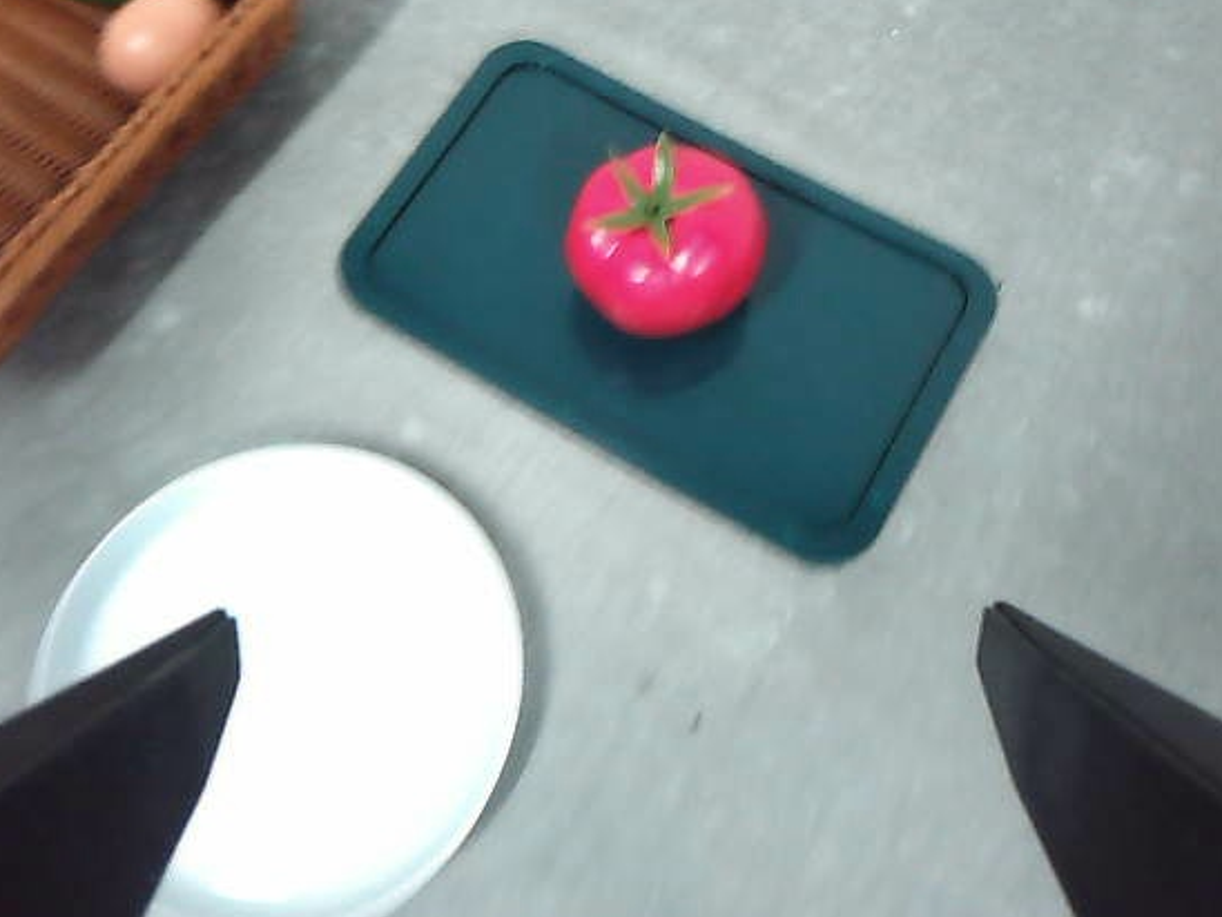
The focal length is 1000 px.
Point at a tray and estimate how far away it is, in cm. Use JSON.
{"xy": [859, 425], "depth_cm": 42.9}
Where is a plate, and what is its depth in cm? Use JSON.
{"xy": [304, 692], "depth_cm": 39.7}
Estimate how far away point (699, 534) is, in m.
0.419
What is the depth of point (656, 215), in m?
0.389
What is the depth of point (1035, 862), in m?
0.378
